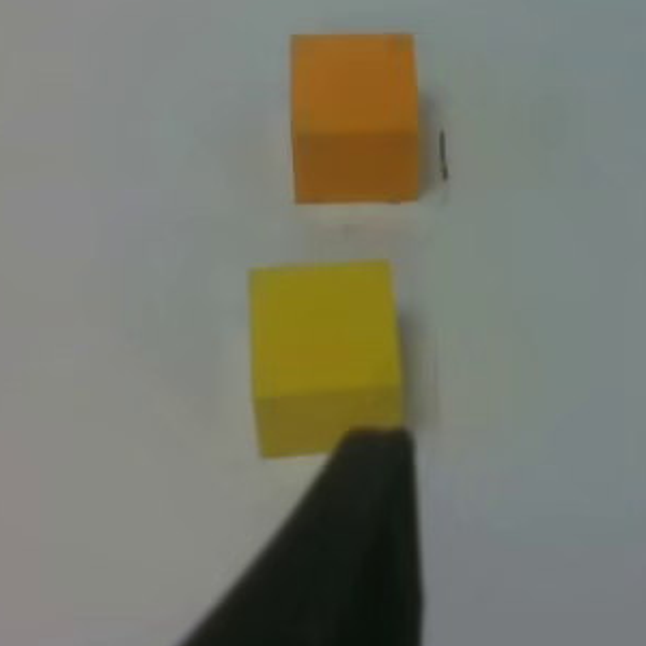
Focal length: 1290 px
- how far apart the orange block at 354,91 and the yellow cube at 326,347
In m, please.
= 0.089
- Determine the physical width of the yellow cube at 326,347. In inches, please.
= 1.5
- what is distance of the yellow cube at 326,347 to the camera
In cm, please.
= 34.9
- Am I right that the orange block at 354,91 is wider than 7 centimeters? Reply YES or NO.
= NO
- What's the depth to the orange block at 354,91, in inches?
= 15.8
